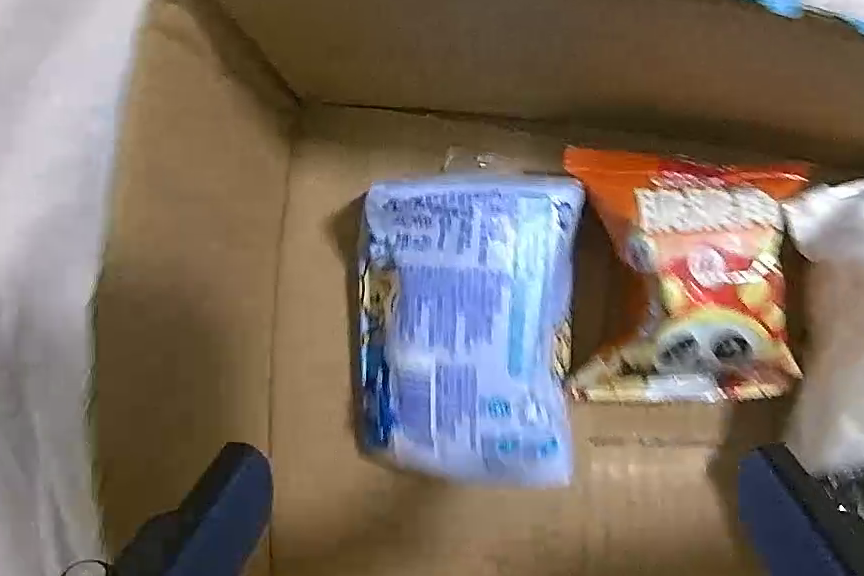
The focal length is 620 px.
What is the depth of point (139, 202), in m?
0.114
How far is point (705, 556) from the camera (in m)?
0.223
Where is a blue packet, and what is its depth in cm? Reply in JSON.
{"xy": [461, 259], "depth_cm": 17.4}
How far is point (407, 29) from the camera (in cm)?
14.6
